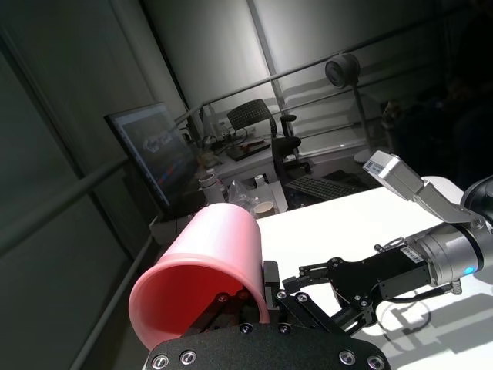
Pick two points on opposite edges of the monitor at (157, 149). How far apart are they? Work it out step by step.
Physical size ≈ 35.9 cm
Edge pixels: (133, 109), (183, 191)
Size in pixels = √((183 - 133)² + (191 - 109)²) = 96 px
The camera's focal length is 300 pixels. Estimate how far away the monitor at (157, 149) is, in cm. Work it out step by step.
Distance = focal length × physical size / size in pixels = 300 × 35.9 / 96 = 112.2 cm
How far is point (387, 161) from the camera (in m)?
0.28
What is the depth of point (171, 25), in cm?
309.0
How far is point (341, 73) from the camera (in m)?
2.56
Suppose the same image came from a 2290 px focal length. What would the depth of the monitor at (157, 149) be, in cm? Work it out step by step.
Distance = focal length × physical size / size in pixels = 2290 × 35.9 / 96 = 856.4 cm
